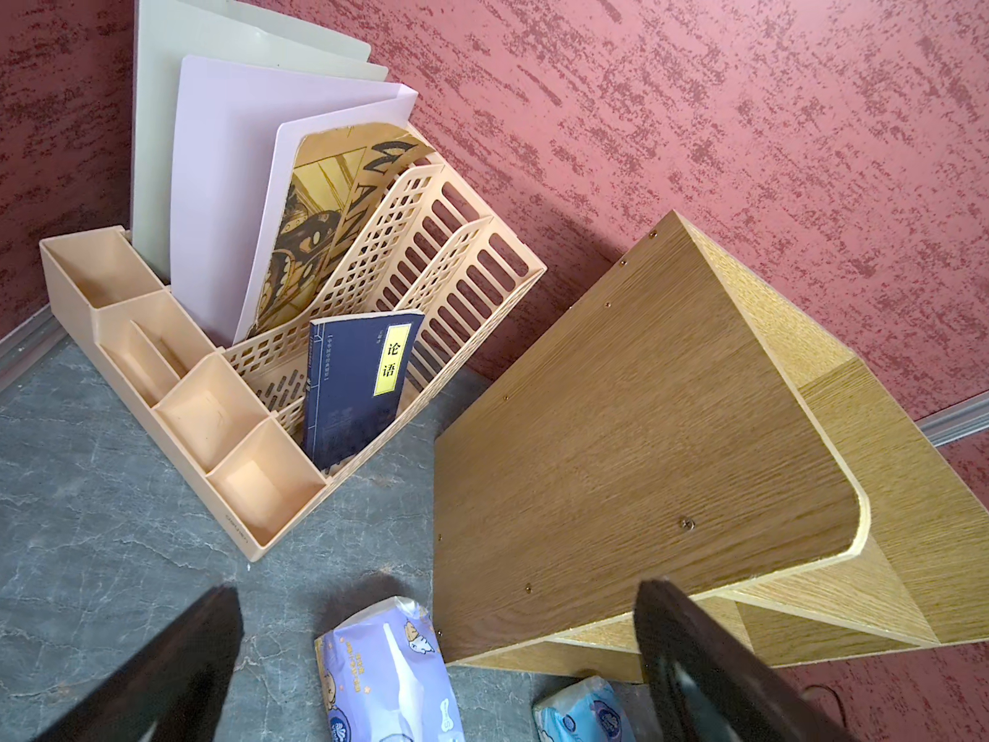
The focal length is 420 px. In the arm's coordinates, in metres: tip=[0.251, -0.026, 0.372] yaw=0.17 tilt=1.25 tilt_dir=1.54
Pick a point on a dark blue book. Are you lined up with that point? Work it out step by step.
Dark blue book: pixel (359, 346)
Where the gripper would land, going straight down: (203, 716)
Offset right in the image: about 0.036 m
Offset up in the image: about 0.279 m
Image right, in the arm's axes = (cos(yaw), sin(yaw)) = (cos(0.17), sin(0.17)) = (0.986, 0.169)
Image up, in the arm's axes = (-sin(yaw), cos(yaw)) = (-0.169, 0.986)
Move = offset right * image right + offset up * image up = 0.036 * (0.986, 0.169) + 0.279 * (-0.169, 0.986) = (-0.012, 0.281) m
Goal = tip + move = (0.251, -0.026) + (-0.012, 0.281) = (0.239, 0.255) m
Distance to move = sqrt((-0.012)^2 + 0.281^2) = 0.281 m
Lined up (within 0.02 m)? 0.281 >= 0.02, so no
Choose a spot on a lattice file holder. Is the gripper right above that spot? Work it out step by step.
Lattice file holder: pixel (437, 258)
Where the gripper would land, going straight down: (203, 716)
Offset right in the image: about 0.077 m
Offset up in the image: about 0.341 m
Image right, in the arm's axes = (cos(yaw), sin(yaw)) = (cos(0.17), sin(0.17)) = (0.986, 0.169)
Image up, in the arm's axes = (-sin(yaw), cos(yaw)) = (-0.169, 0.986)
Move = offset right * image right + offset up * image up = 0.077 * (0.986, 0.169) + 0.341 * (-0.169, 0.986) = (0.018, 0.349) m
Goal = tip + move = (0.251, -0.026) + (0.018, 0.349) = (0.269, 0.323) m
Distance to move = sqrt(0.018^2 + 0.349^2) = 0.349 m
Lined up (within 0.02 m)? 0.349 >= 0.02, so no
